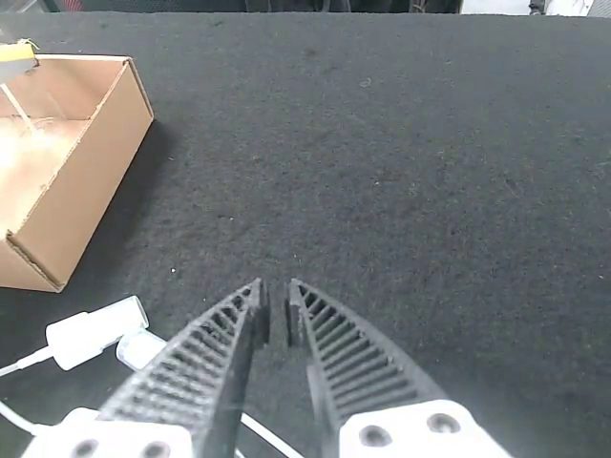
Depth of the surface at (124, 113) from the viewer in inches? Approximately 13.6 in
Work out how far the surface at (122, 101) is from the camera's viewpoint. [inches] Approximately 13.5 in
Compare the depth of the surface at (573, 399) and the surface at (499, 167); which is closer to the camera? The surface at (573, 399)
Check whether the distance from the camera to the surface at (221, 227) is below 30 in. Yes
